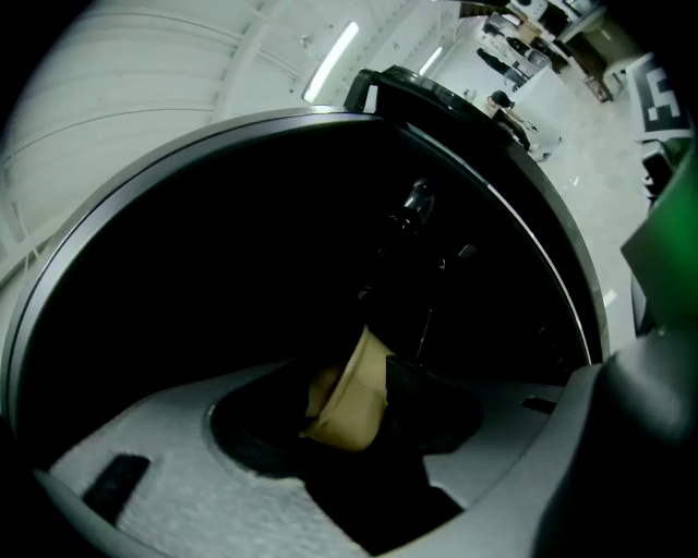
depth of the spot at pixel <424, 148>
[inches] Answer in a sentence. Relative to the camera, the spot at pixel <424, 148> sits at a depth of 4.7 inches.
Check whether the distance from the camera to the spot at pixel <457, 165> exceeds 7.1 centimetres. yes
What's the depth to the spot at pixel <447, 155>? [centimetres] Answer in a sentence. The range from the camera to the spot at pixel <447, 155> is 11.7 centimetres.
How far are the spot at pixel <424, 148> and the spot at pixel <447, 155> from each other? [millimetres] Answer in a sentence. The real-world distance between the spot at pixel <424, 148> and the spot at pixel <447, 155> is approximately 22 millimetres.
